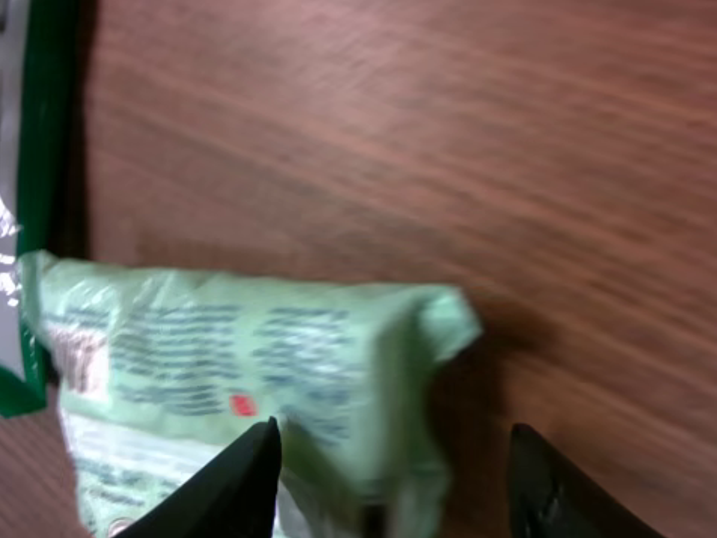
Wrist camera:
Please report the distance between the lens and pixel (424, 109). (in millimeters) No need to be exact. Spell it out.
One hundred five millimetres

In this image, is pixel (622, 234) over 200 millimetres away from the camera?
No

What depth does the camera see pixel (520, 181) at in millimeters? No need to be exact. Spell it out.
Ninety-eight millimetres

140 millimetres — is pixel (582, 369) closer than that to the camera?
Yes

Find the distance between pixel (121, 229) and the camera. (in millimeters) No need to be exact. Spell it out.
One hundred fifty-three millimetres

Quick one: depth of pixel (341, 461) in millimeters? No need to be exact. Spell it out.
Ninety-two millimetres

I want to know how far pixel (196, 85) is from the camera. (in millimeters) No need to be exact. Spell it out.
One hundred thirty-three millimetres

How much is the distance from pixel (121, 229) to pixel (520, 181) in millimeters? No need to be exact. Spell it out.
One hundred eighteen millimetres

